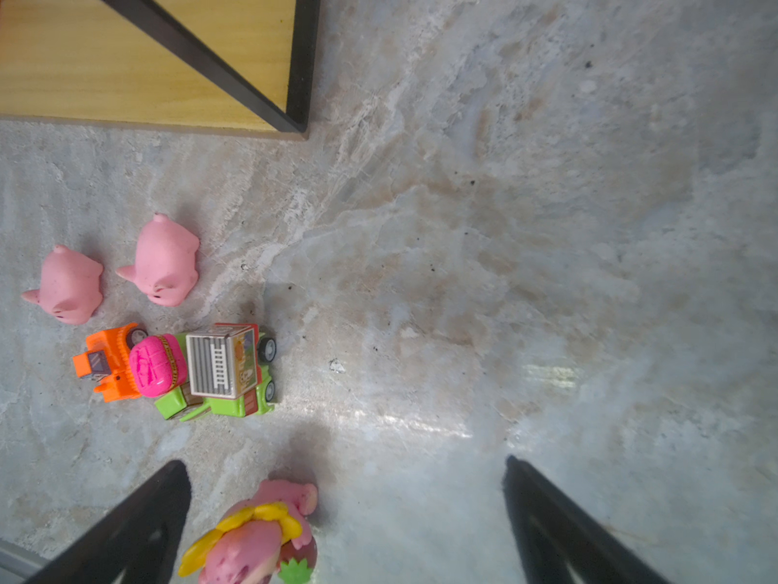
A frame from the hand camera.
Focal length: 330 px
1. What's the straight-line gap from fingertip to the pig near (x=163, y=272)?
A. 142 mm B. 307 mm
A.
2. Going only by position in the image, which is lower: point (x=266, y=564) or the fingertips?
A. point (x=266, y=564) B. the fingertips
A.
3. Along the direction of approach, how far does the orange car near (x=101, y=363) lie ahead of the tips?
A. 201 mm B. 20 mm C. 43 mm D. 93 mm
D.
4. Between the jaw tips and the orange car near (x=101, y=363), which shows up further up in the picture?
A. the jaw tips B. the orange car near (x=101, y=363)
B.
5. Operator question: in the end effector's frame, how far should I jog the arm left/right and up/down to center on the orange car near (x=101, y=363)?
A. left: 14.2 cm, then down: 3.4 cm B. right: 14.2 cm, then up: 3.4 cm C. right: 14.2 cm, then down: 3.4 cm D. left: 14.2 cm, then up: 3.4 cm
A.
